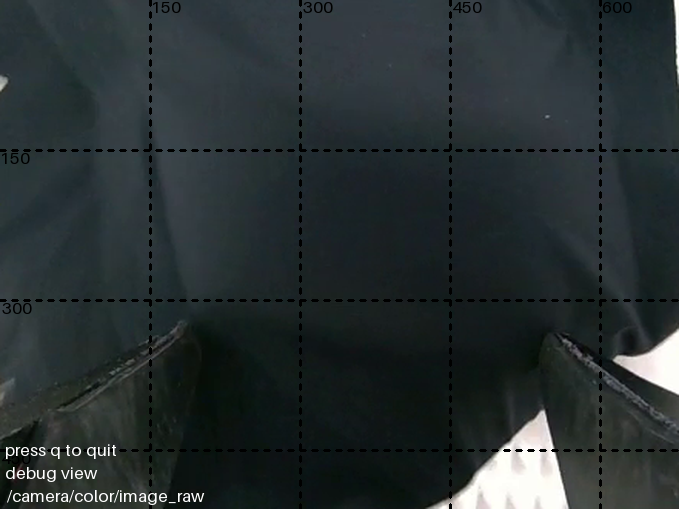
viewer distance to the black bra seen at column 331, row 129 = 0.166 metres
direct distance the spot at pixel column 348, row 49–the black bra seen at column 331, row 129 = 0.023 metres
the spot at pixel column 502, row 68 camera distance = 0.166 metres
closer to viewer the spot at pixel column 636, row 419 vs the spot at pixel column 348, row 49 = The spot at pixel column 636, row 419
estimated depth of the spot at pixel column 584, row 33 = 0.170 metres
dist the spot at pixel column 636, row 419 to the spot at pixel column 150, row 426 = 0.091 metres
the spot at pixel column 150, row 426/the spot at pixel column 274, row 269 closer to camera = The spot at pixel column 150, row 426
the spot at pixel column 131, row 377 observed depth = 0.115 metres
